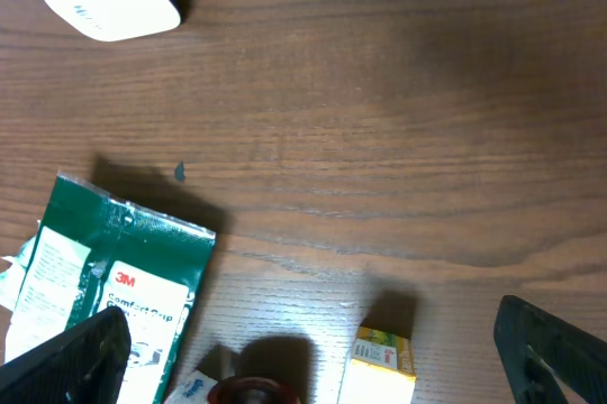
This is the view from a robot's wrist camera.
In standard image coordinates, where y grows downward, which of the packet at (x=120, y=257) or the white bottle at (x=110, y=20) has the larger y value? The packet.
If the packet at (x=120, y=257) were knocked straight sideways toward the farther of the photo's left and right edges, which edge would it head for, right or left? Right.
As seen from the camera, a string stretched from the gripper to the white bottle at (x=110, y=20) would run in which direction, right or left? Left.
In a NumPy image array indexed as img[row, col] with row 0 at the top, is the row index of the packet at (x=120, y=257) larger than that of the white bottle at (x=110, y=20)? Yes.
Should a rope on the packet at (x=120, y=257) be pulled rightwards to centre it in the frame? Yes.
